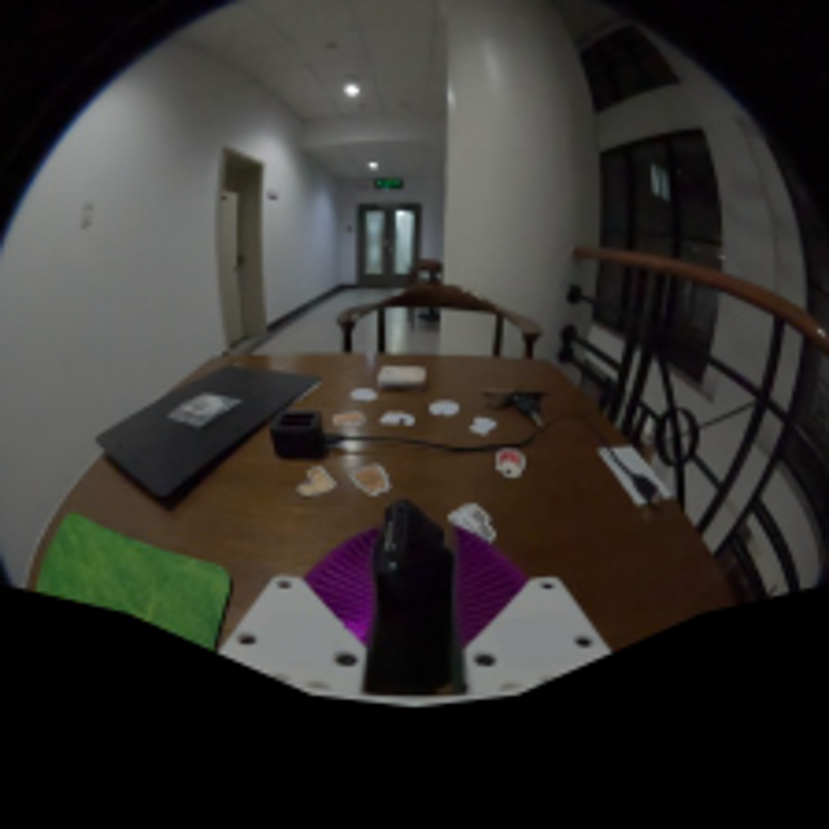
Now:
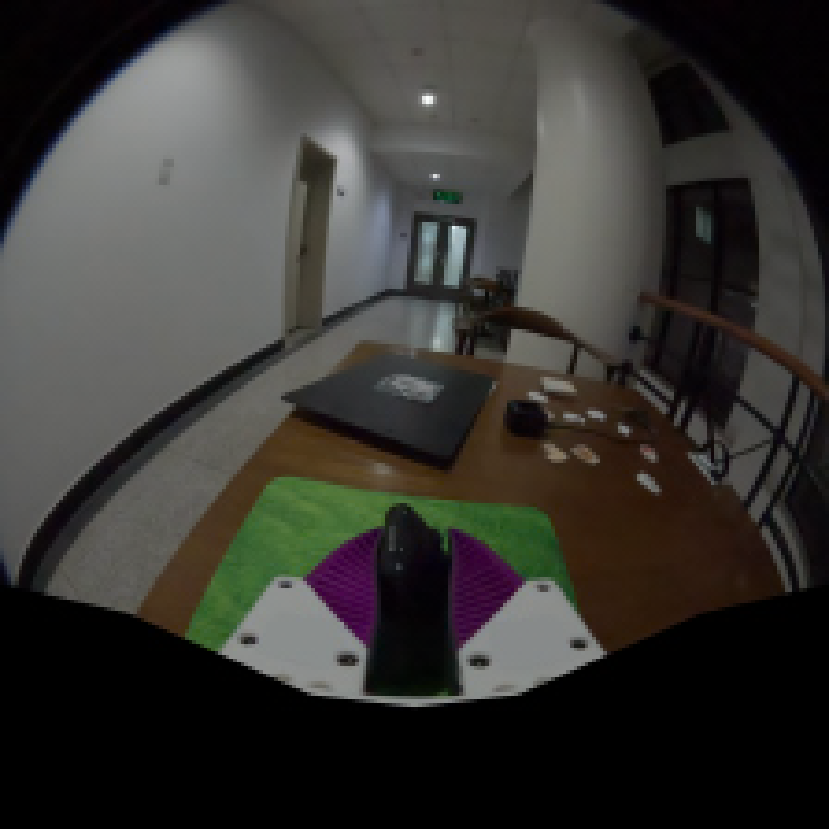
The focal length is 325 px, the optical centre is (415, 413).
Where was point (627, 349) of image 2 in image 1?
[566, 313]
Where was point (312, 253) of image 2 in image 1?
[249, 261]
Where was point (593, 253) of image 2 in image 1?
[514, 213]
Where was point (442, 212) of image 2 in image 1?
[386, 200]
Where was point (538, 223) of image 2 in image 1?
[453, 193]
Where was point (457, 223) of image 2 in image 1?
[402, 209]
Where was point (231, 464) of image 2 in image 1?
hidden
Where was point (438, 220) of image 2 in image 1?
[383, 208]
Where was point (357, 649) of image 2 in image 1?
on the gripper
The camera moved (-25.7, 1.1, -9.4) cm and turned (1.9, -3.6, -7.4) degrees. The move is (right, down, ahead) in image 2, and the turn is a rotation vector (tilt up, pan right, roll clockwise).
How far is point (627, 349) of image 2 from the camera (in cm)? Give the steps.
Match in image 1: (566, 313)
Lens distortion: too large to triangulate
Depth by eye ≈ 137.2 cm
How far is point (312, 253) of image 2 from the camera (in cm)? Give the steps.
Match in image 1: (249, 261)
Lens distortion: too large to triangulate
Depth by eye ≈ 315.6 cm
